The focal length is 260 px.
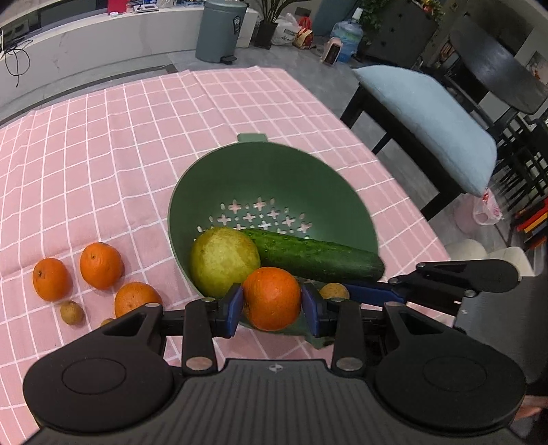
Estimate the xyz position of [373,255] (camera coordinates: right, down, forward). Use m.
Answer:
(0.082, 0.023, 0.204)

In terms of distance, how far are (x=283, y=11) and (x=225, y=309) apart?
2342 mm

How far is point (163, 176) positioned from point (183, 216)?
0.379ft

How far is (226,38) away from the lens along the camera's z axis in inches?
45.04

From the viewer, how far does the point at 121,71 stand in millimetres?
1029

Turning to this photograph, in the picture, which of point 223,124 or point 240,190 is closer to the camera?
point 240,190

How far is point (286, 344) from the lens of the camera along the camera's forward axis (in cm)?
24.1

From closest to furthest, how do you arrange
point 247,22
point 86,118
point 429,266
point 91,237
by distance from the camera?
point 429,266 < point 91,237 < point 86,118 < point 247,22

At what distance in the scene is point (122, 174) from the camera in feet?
0.913

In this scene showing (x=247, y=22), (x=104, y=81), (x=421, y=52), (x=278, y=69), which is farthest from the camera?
(x=421, y=52)

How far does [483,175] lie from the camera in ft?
1.422

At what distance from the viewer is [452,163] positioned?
0.454 metres

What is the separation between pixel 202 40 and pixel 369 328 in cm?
162.7

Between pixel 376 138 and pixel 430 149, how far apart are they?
902 mm

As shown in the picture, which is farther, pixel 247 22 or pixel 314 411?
pixel 247 22

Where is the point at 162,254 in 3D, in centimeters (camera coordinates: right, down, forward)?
(-11.9, 2.7, 24.7)

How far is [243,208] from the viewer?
304 millimetres

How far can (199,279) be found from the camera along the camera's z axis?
196mm

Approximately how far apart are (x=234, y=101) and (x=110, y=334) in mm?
444

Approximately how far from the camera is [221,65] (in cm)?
127.9

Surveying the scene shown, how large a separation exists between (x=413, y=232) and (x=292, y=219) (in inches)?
8.72

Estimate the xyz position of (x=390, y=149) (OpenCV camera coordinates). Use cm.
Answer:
(64.1, -44.6, 129.6)

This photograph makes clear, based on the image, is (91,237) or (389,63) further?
(389,63)
